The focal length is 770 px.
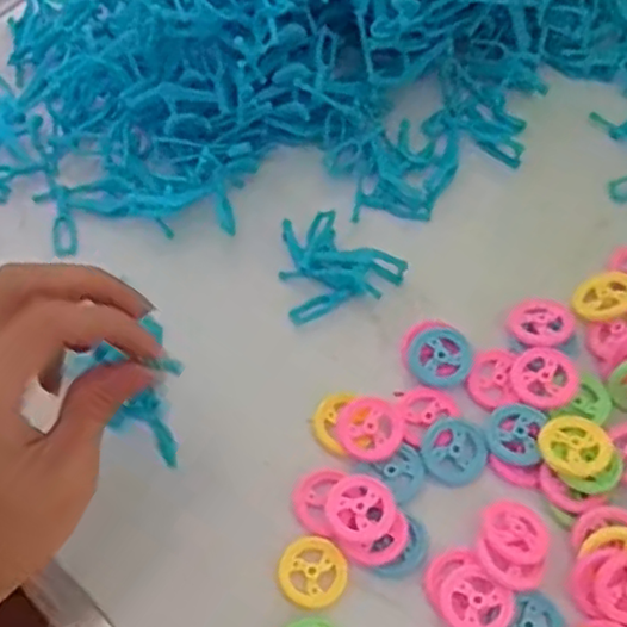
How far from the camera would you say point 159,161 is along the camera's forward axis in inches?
16.48

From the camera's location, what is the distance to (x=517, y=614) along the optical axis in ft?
1.020

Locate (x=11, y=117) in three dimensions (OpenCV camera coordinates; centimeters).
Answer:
(-17.2, -11.0, 44.7)

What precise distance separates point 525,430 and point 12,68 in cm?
35.7

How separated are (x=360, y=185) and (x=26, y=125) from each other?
0.633ft

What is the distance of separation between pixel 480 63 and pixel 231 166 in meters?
0.150

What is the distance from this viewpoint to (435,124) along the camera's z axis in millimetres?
434

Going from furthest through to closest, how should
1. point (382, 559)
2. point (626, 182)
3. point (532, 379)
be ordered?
point (626, 182), point (532, 379), point (382, 559)

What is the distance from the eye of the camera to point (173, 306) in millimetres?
425

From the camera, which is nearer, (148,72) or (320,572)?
(320,572)

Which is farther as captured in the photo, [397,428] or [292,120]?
[292,120]

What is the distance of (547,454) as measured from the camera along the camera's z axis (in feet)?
1.082

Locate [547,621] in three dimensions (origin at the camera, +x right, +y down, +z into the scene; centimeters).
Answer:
(9.6, 12.6, 30.8)

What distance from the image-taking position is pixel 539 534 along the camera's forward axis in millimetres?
324

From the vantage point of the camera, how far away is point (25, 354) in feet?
0.856

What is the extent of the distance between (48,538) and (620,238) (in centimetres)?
30.6

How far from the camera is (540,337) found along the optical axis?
0.363 metres

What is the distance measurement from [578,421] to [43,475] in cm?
22.3

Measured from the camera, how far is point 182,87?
0.409 metres

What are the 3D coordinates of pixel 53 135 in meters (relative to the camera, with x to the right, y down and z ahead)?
(-0.145, -0.098, 0.437)

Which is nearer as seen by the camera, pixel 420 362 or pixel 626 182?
pixel 420 362

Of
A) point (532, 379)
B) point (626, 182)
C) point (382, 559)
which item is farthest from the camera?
point (626, 182)

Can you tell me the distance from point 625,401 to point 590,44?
0.697ft
